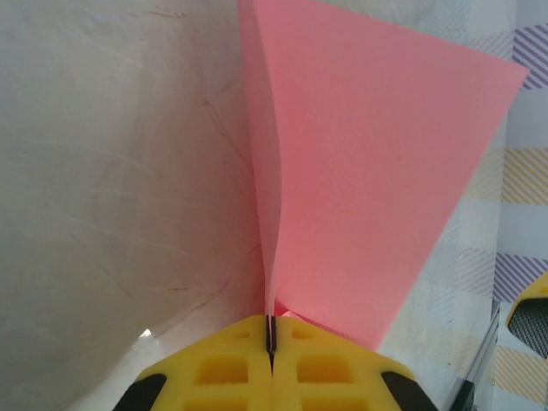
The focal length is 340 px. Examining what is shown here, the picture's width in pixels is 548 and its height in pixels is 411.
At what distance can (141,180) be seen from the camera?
0.09 m

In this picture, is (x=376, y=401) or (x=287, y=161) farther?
(x=287, y=161)

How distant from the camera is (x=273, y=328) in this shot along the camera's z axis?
0.08 m

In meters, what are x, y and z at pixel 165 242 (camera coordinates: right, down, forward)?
(-0.031, 0.011, 0.096)

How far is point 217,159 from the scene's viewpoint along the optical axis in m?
0.11

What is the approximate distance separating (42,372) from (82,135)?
0.180ft

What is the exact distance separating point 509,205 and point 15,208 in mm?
629

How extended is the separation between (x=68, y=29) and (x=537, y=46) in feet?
2.00

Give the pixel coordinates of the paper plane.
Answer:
(361,171)

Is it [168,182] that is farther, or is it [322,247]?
[322,247]

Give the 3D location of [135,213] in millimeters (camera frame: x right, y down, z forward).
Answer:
(-36, 2, 89)

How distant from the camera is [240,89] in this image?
111 millimetres

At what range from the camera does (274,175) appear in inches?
5.31

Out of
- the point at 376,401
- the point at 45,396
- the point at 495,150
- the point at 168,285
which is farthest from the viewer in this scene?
the point at 495,150

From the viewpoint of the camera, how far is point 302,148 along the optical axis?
0.14 metres

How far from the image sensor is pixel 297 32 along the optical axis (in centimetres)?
12.9

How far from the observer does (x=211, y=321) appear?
0.11m

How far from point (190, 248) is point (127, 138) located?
0.04 metres
